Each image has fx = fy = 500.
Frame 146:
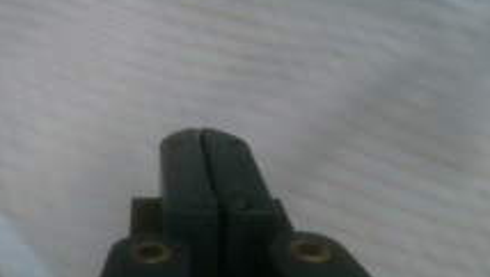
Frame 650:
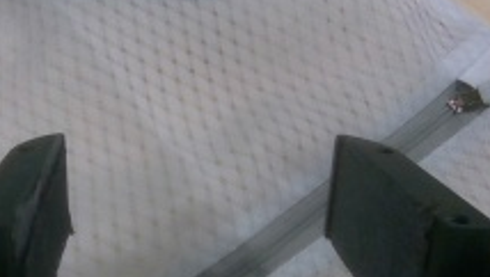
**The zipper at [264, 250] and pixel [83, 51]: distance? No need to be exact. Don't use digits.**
Ninety-eight millimetres.

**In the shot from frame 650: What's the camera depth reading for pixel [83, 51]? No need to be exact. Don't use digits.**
One hundred eighty-two millimetres.

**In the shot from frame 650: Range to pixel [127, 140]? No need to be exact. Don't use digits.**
One hundred seventy-two millimetres.

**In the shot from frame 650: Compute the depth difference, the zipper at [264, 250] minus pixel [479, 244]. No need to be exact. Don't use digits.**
Eighty-eight millimetres.

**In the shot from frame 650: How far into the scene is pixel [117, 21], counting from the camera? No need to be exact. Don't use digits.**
One hundred ninety millimetres.

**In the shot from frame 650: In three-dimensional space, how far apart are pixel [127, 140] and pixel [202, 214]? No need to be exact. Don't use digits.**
Thirty-seven millimetres.

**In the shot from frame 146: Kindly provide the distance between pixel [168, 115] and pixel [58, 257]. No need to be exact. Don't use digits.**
Fifty-six millimetres.

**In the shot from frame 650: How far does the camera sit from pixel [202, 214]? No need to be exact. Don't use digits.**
One hundred sixty-six millimetres.

